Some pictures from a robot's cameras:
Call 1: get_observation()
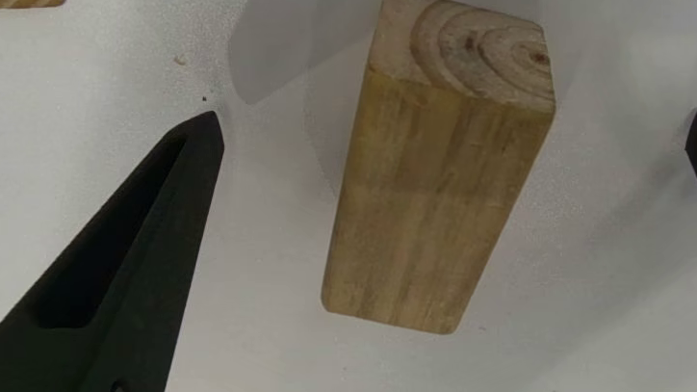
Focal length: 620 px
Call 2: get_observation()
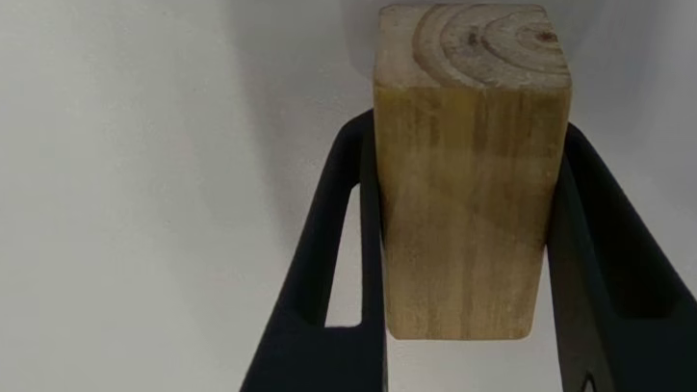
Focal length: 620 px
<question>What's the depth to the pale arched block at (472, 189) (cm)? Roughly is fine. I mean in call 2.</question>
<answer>roughly 10 centimetres</answer>
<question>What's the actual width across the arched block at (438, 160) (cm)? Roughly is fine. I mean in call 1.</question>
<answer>roughly 3 centimetres</answer>
